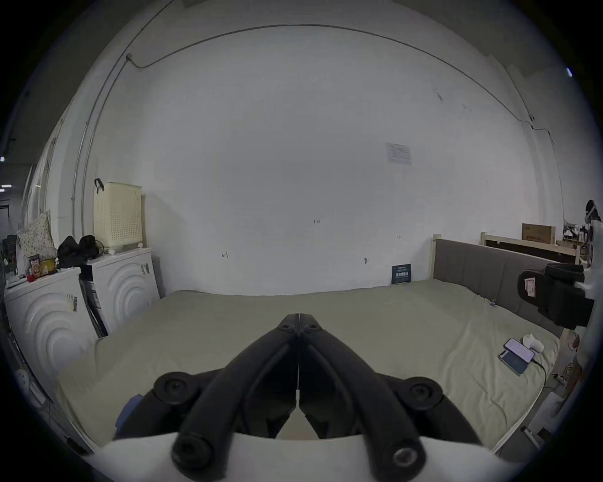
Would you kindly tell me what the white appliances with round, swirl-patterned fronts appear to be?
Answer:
Front-loading washing machines or dryers
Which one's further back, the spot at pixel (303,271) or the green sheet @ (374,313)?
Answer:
The spot at pixel (303,271)
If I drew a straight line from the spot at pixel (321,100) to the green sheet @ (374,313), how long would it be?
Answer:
1.454 m
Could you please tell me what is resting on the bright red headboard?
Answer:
The headboard is actually grey rather than red, and a brown box sits on the wooden ledge behind it.
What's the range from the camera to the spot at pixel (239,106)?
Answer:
1.044 m
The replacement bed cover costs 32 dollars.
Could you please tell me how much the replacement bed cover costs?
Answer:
The replacement bed cover costs 32 dollars.
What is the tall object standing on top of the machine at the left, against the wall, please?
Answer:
It is a cream-coloured laundry basket.
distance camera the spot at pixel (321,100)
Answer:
1.054 m
